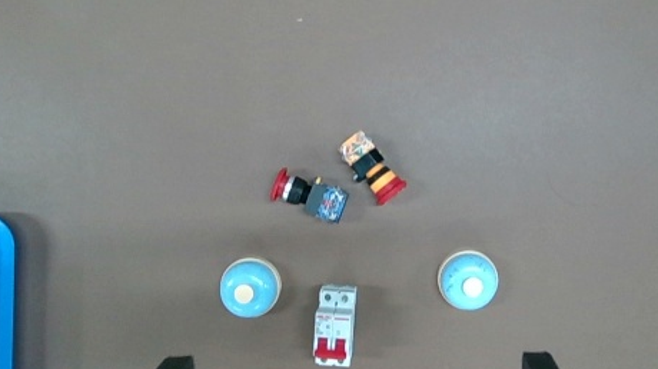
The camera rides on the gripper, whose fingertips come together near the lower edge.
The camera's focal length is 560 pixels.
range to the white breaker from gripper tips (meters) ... 0.397
